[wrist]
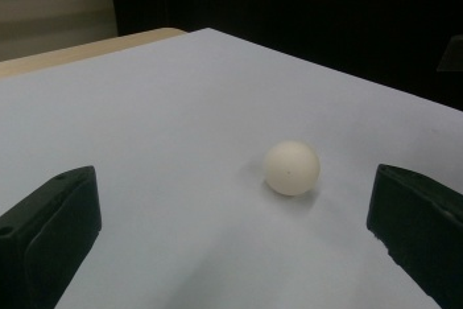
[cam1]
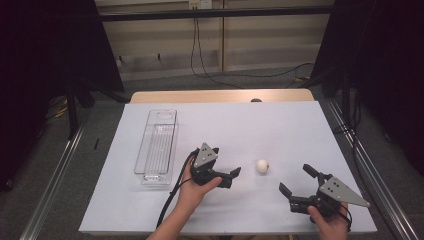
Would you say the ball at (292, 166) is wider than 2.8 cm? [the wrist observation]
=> yep
